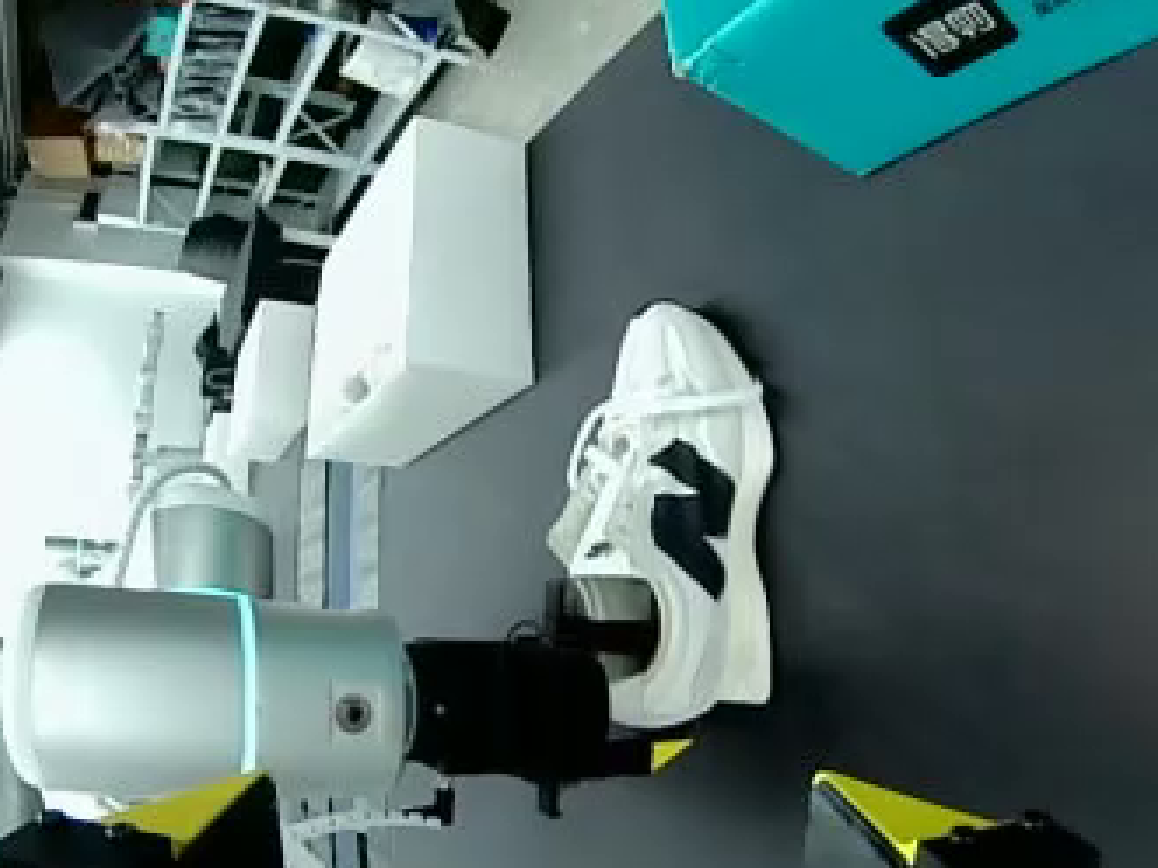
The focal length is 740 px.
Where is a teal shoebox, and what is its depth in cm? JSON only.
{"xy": [848, 68], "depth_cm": 30.0}
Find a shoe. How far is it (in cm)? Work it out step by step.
Location: (669, 470)
Edge pixels: (565, 511), (757, 517)
Apparent size = sqrt((757 - 565)**2 + (517 - 511)**2) = 192 px
Real size ~ 12.3 cm
Distance = focal length * real size / apparent size = 740 * 12.3 / 192 = 47.4 cm
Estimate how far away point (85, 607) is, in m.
0.269
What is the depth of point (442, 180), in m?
0.713
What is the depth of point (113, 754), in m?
0.258
